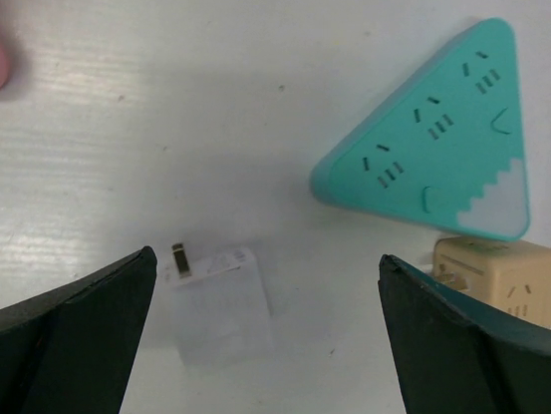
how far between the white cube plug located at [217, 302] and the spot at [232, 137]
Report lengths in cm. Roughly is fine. around 9cm
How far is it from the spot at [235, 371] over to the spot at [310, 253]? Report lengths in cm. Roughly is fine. around 9cm
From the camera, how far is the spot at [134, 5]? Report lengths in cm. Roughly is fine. around 20cm
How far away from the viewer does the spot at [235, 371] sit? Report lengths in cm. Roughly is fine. around 25cm
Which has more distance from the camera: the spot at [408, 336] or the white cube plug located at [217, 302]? the white cube plug located at [217, 302]
